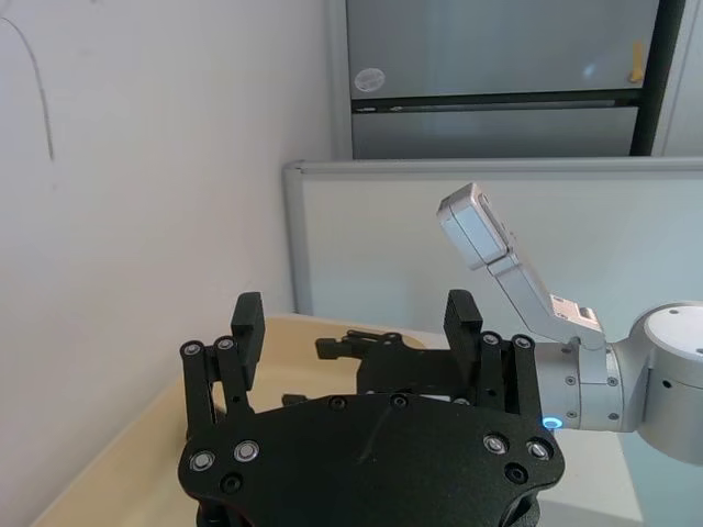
point (296, 150) depth from viewpoint:
82.4 cm
point (366, 438) camera distance:
11.2 cm
which nearer point (342, 46) vs point (381, 317):
point (381, 317)
